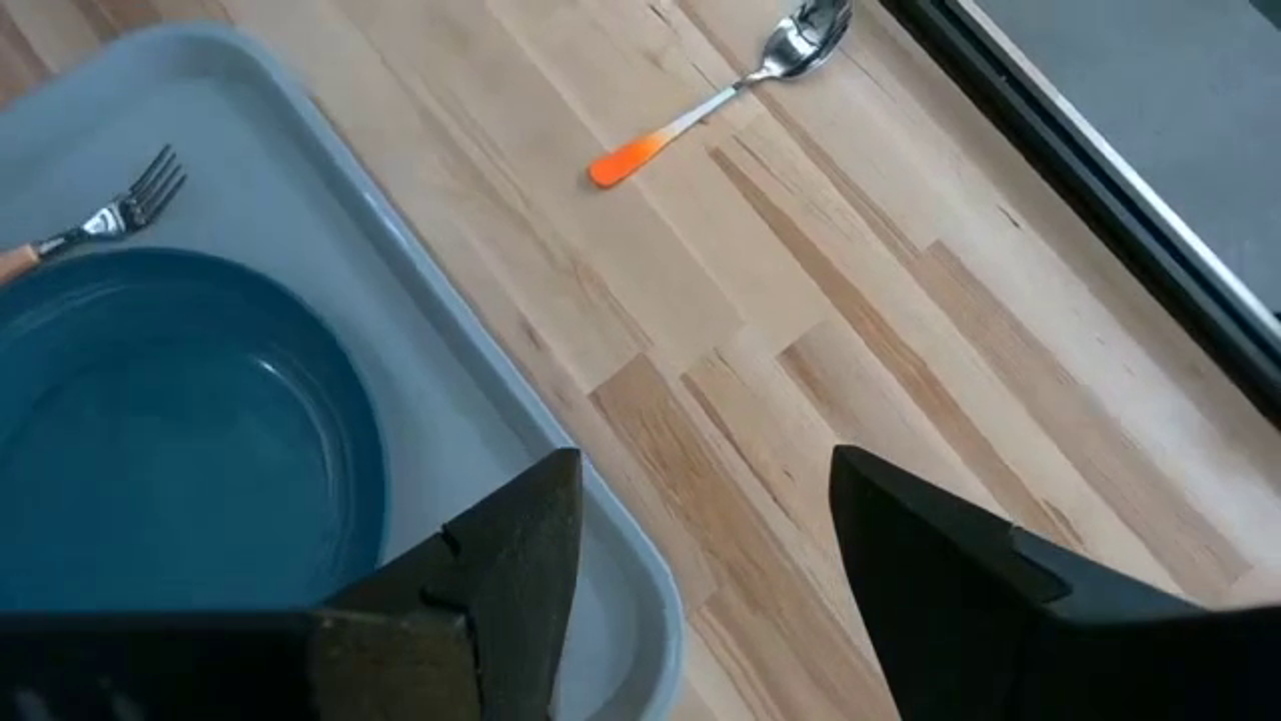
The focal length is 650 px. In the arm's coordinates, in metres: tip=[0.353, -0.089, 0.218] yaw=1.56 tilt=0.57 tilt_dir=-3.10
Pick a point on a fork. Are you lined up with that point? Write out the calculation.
Fork: at (135, 207)
Spot straight below the gripper: (686, 491)
Gap right in the picture ≈ -0.304 m
Gap up in the picture ≈ 0.151 m
Picture right, in the arm's axes = (cos(yaw), sin(yaw)) = (cos(1.56), sin(1.56)) = (0.011, 1.000)
Picture up, in the arm's axes = (-sin(yaw), cos(yaw)) = (-1.000, 0.011)
Move = gap right × picture right + gap up × picture up = -0.304 × (0.011, 1.000) + 0.151 × (-1.000, 0.011) = (-0.154, -0.302) m
Target = tip + move = (0.353, -0.089) + (-0.154, -0.302) = (0.199, -0.391) m
Distance to move = √((-0.154)² + (-0.302)²) = 0.339 m
Lined up (within 0.02 m)? 0.339 ≥ 0.02, so no
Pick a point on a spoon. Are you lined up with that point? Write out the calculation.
Spoon: at (803, 41)
Spot straight below the gripper: (686, 491)
Gap right in the picture ≈ 0.065 m
Gap up in the picture ≈ 0.246 m
Picture right, in the arm's axes = (cos(yaw), sin(yaw)) = (cos(1.56), sin(1.56)) = (0.011, 1.000)
Picture up, in the arm's axes = (-sin(yaw), cos(yaw)) = (-1.000, 0.011)
Move = gap right × picture right + gap up × picture up = 0.065 × (0.011, 1.000) + 0.246 × (-1.000, 0.011) = (-0.245, 0.068) m
Target = tip + move = (0.353, -0.089) + (-0.245, 0.068) = (0.108, -0.021) m
Distance to move = √((-0.245)² + 0.068²) = 0.254 m
Lined up (within 0.02 m)? 0.254 ≥ 0.02, so no
